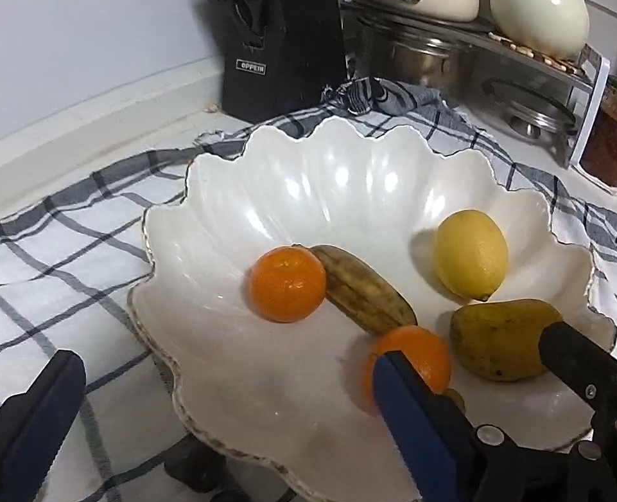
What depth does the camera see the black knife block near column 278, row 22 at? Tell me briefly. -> The camera is 36.0 centimetres from the black knife block near column 278, row 22.
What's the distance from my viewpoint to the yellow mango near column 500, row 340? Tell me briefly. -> 20.6 centimetres, roughly.
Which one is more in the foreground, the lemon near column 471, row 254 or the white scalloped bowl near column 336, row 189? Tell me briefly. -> The lemon is in front.
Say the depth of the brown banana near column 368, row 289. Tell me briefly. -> It's roughly 23.3 centimetres from the lens.
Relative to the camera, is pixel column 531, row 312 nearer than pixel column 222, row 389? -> no
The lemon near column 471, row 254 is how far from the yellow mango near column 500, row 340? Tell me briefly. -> I get 6.0 centimetres.
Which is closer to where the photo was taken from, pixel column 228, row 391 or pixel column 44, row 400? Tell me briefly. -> Pixel column 44, row 400 is closest.
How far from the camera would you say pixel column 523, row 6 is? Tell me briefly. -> It's about 40.2 centimetres away.
